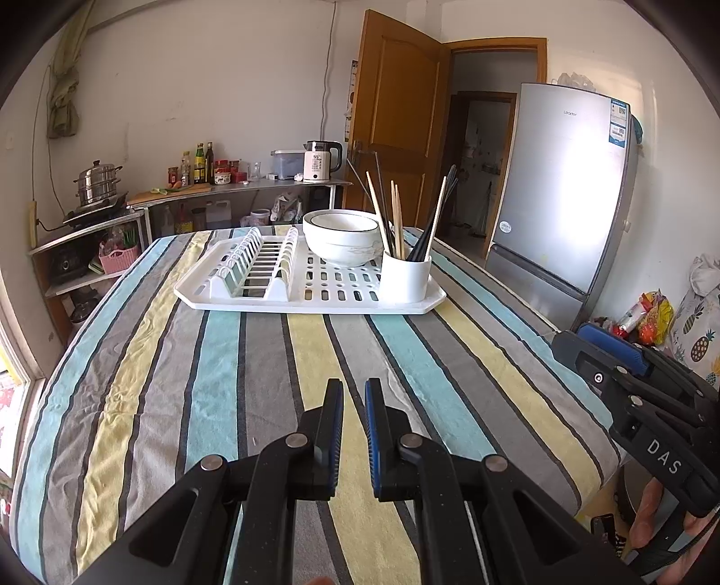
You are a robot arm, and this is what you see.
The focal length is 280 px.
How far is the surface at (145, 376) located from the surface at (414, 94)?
About 2010mm.
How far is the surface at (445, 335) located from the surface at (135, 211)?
About 1348mm.
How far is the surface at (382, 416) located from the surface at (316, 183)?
About 1442mm.
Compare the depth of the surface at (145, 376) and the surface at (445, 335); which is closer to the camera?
The surface at (145, 376).
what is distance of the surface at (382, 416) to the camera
About 91mm.
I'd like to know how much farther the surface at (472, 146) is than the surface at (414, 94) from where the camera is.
About 1692mm.
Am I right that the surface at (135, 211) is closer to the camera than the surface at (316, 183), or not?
Yes.
